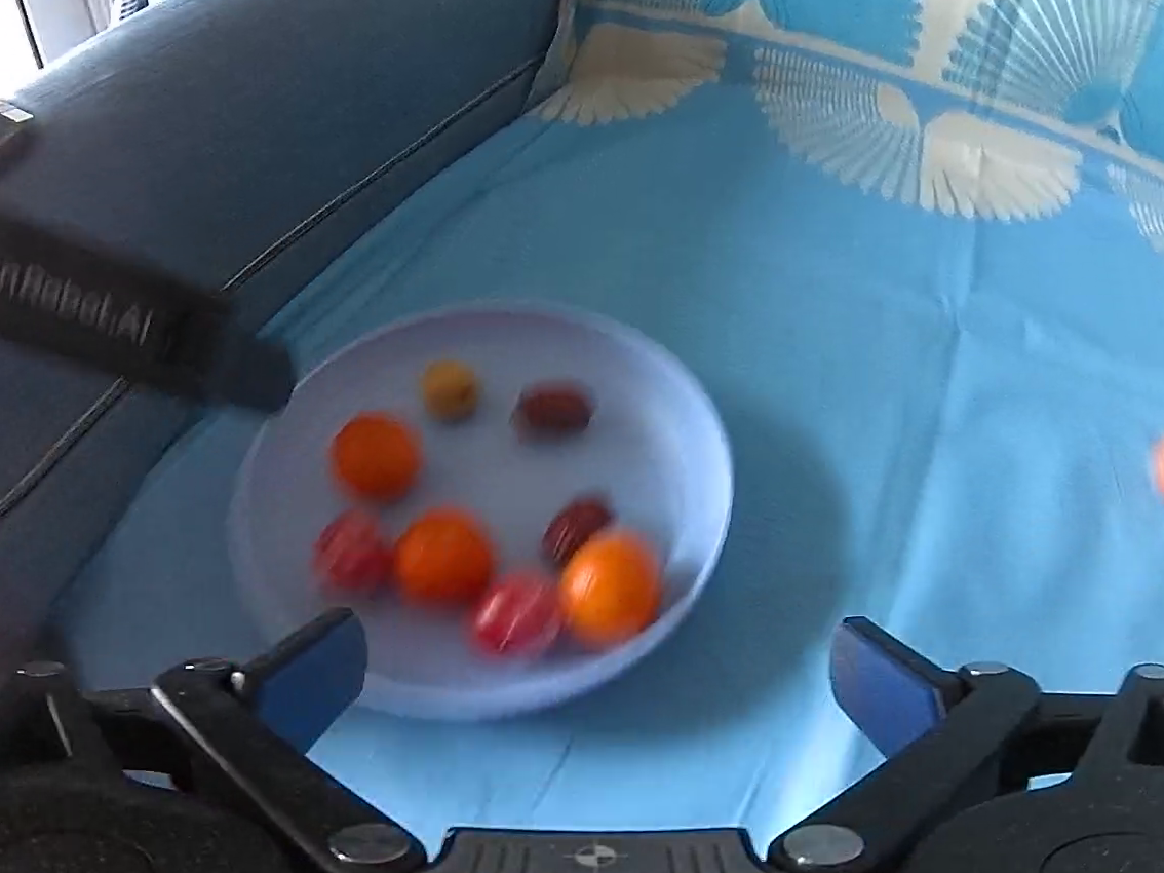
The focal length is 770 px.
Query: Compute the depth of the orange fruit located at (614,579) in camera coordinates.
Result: Roughly 10.0 in from the viewpoint.
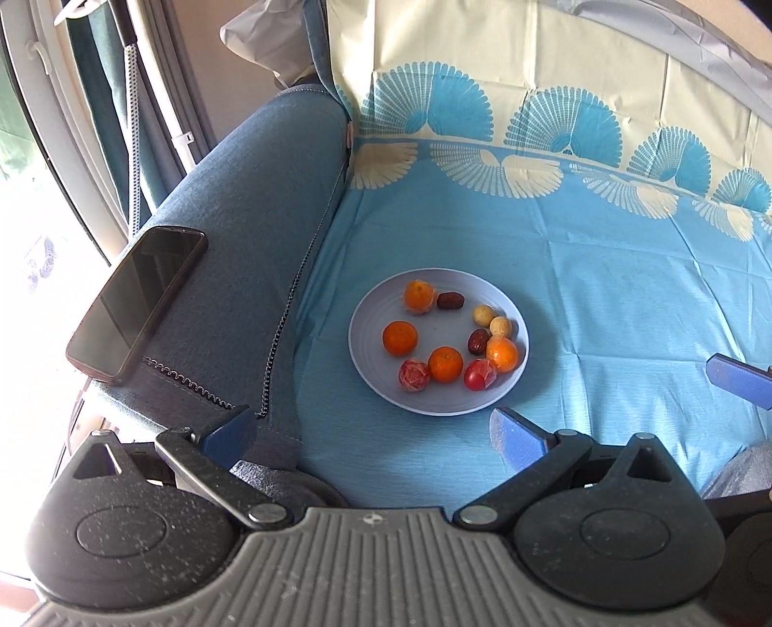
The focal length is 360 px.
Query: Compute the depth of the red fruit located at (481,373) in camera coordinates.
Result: Roughly 13.5 in from the viewpoint.
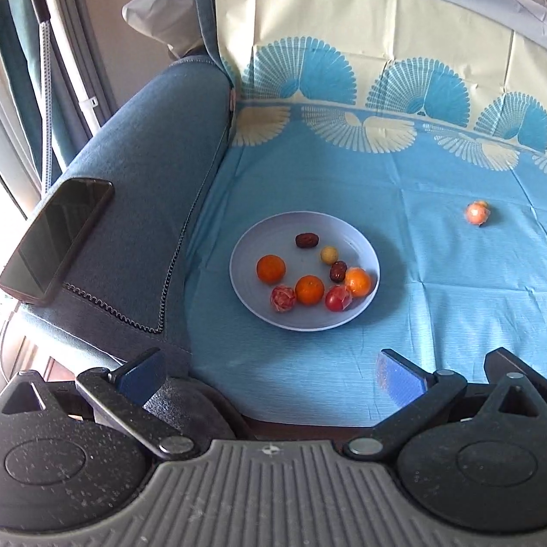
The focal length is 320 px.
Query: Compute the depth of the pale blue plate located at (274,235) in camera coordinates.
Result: Roughly 18.3 in from the viewpoint.
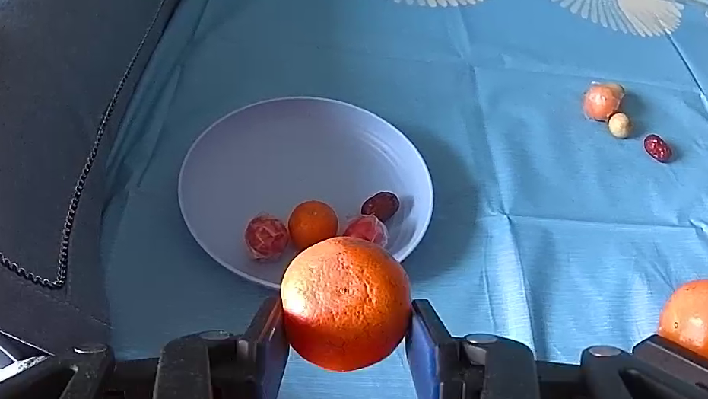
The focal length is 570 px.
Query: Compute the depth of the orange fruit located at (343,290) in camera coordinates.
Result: Roughly 5.5 in from the viewpoint.
